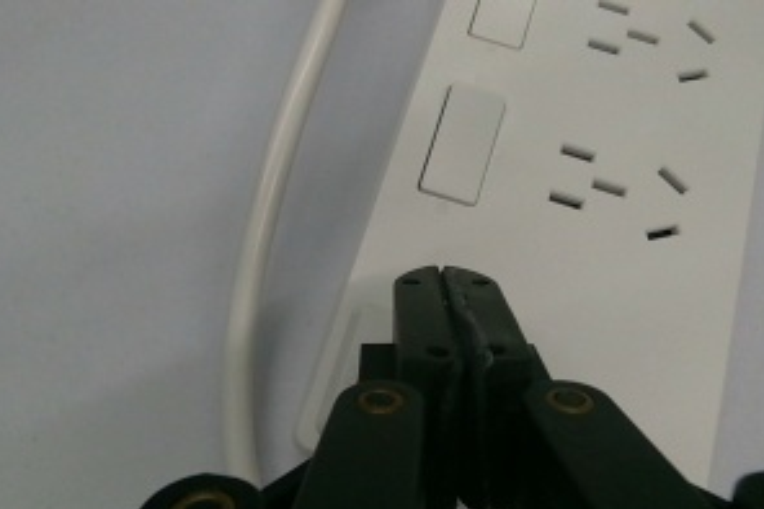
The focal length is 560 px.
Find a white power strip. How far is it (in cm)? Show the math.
Position in the image: (571, 174)
Edges: (378, 200), (741, 254)
Size in pixels = sqrt((741 - 378)^2 + (254 - 200)^2) = 367 px
True size ≈ 8.5 cm
Distance = focal length * true size / size in pixels = 560 * 8.5 / 367 = 13.0 cm
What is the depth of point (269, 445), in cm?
13.6
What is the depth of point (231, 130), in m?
0.156
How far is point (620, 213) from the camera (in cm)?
12.9
